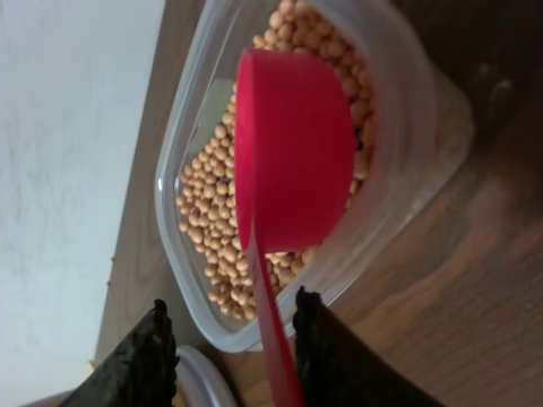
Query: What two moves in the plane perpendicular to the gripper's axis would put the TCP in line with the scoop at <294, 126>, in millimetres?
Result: right by 21 mm, up by 47 mm
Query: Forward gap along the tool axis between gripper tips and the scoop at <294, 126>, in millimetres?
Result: approximately 31 mm
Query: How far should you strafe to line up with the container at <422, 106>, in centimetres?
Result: right by 4.8 cm
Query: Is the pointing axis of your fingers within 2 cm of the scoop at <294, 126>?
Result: no
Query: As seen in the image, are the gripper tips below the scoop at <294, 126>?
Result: yes
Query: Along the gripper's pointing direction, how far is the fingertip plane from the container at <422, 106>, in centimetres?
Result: approximately 1.7 cm
